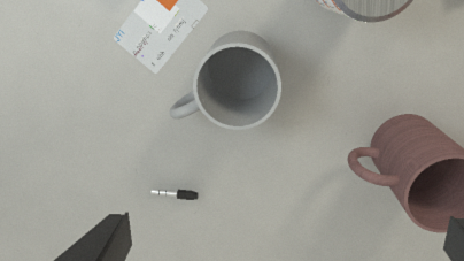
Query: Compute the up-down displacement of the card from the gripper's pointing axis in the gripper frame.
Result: up by 0.017 meters
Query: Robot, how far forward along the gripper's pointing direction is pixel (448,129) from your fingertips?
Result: 0.329 meters
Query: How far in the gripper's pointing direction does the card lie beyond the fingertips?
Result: 0.330 meters
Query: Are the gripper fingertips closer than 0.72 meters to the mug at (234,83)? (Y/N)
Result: Y
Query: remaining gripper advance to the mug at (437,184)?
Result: 0.286 meters
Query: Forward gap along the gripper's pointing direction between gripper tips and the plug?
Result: 0.318 meters
